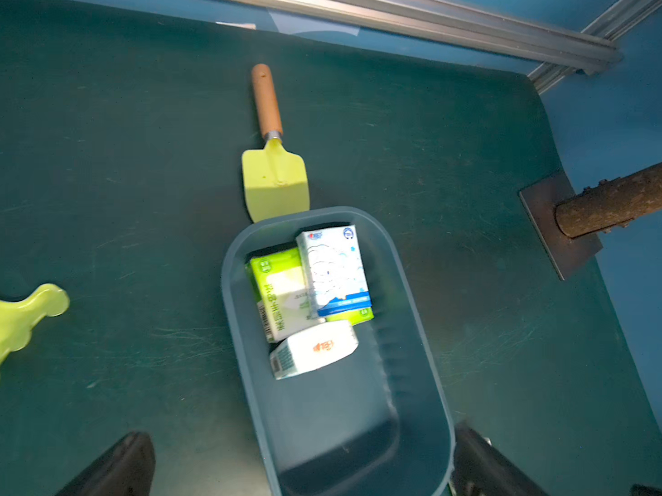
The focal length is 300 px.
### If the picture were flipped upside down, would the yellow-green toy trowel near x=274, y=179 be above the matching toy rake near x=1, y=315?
no

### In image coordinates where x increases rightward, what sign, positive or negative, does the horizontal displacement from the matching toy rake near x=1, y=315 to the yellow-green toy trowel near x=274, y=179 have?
positive

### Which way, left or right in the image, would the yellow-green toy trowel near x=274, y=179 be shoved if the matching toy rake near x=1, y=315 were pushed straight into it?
right

